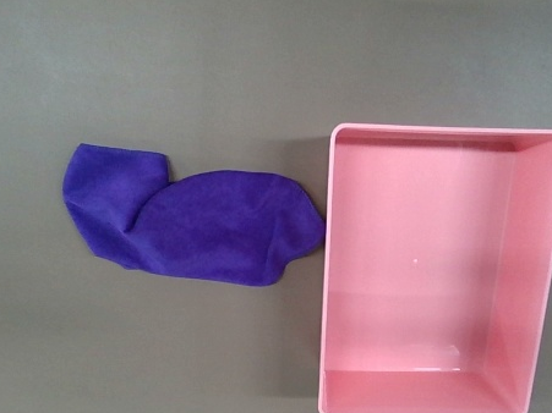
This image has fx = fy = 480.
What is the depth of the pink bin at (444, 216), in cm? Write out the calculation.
Physical size ≈ 24.9 cm
Edge pixels: (326, 268), (549, 279)
Size in the image = √((549 - 326)² + (279 - 268)²) = 223 px
Distance = focal length · physical size / size in the image = 480 · 24.9 / 223 = 53.6 cm
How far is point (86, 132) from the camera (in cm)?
54.8
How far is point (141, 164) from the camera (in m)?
0.549
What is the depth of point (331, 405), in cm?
55.2
